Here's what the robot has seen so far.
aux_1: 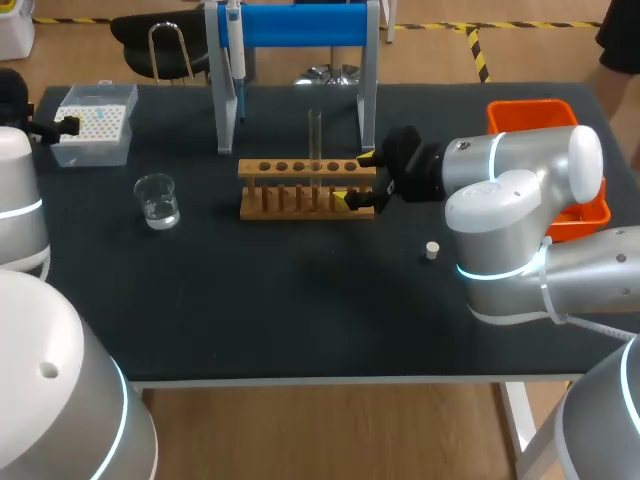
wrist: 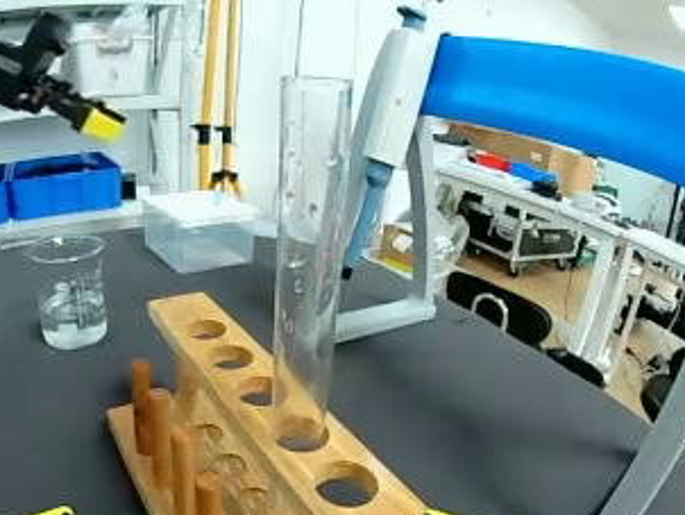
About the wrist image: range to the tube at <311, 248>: 15cm.
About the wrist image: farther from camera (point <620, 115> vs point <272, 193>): Point <272, 193>.
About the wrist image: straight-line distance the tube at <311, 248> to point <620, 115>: 21cm.
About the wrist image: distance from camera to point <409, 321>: 47cm.
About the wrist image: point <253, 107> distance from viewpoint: 249cm.
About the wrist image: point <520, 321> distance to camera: 115cm.
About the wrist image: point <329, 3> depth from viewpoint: 259cm.
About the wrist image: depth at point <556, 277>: 341cm.
